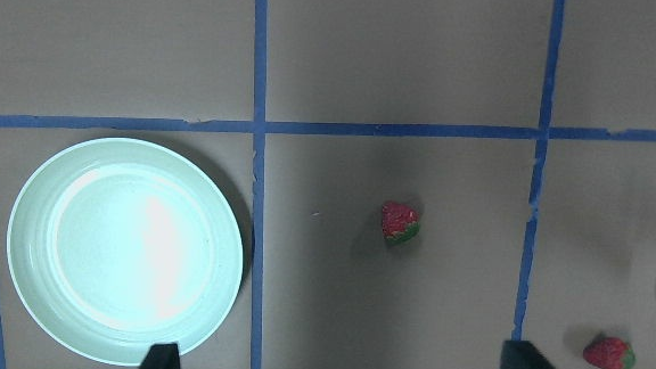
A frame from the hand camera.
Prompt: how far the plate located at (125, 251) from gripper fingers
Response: Approximately 13.7 inches

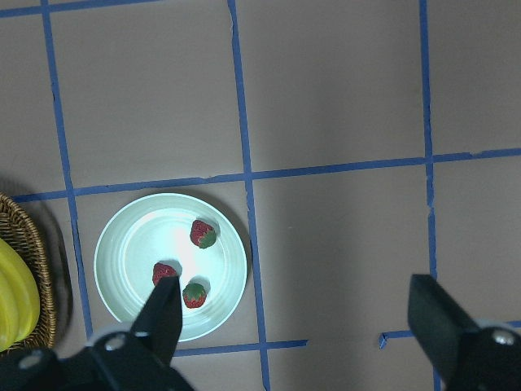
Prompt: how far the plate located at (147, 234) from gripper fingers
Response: Approximately 15.3 inches

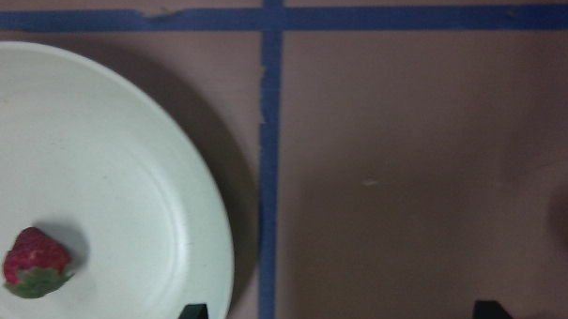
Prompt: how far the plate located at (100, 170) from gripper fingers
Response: Approximately 4.7 inches

